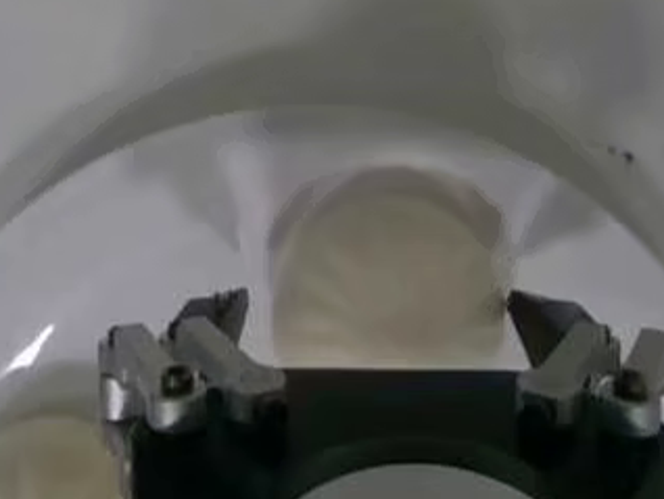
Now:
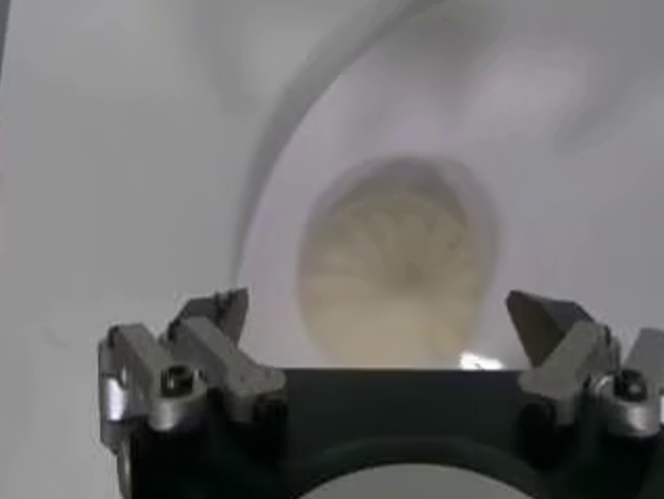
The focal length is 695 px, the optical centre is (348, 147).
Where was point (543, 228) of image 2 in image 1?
hidden
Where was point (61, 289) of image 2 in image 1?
out of view
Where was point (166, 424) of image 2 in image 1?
on the gripper
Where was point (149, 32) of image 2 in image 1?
out of view
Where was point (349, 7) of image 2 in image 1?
out of view
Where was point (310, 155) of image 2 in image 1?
out of view
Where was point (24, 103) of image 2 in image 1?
out of view
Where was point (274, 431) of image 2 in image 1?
on the gripper
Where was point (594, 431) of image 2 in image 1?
on the gripper
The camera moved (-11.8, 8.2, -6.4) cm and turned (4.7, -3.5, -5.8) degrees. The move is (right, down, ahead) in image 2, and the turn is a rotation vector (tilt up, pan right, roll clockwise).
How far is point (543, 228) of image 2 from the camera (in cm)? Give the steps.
Match in image 1: hidden, so can't triangulate
Estimated depth ≈ 31.2 cm
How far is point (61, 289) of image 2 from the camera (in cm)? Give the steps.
Match in image 1: out of view, so can't triangulate
Estimated depth ≈ 32.4 cm
